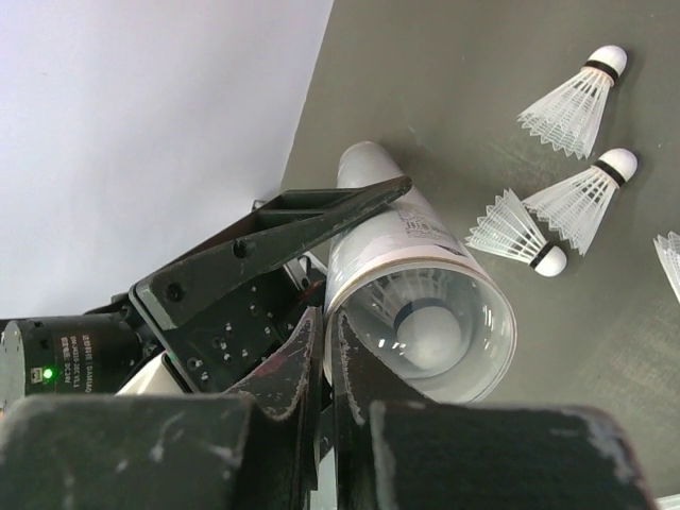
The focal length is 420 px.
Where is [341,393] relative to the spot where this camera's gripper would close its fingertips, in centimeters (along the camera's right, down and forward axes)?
(0.4, 0.5, -7.2)

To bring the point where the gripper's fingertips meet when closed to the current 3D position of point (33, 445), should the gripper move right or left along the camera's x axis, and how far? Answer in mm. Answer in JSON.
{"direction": "left", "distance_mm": 20}

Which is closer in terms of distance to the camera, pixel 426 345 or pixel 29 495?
pixel 29 495

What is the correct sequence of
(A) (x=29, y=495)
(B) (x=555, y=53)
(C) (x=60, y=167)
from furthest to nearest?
1. (C) (x=60, y=167)
2. (B) (x=555, y=53)
3. (A) (x=29, y=495)

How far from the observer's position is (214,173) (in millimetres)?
687

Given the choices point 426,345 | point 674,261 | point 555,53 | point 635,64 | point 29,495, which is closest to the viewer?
point 29,495

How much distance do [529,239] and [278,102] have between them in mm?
493

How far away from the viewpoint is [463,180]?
43.1cm

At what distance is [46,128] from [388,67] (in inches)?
17.09

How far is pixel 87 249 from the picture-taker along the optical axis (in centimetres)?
62.6

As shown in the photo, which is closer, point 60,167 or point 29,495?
point 29,495

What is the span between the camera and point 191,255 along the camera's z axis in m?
0.172

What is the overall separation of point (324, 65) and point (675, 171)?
460 millimetres

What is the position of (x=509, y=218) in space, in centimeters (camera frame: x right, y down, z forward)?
(14.3, -3.4, 34.9)

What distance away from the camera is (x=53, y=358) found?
19.6cm

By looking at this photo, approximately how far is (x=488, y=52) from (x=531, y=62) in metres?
0.050

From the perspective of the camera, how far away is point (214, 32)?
1.889 feet

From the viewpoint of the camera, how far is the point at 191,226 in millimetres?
714

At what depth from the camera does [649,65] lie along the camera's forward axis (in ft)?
1.009

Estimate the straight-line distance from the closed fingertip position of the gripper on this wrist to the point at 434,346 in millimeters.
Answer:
50

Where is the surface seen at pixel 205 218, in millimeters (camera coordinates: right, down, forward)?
(-233, -70, 721)

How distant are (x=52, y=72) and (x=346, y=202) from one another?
49.9 cm

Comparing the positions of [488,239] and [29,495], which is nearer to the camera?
[29,495]

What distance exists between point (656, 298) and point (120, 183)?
0.648 metres

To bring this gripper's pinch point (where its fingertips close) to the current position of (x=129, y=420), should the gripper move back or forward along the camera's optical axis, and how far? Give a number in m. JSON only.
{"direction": "back", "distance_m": 0.116}

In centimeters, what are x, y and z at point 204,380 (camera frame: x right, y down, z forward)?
(-5.9, 5.3, 18.0)

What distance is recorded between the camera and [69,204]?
57.8cm
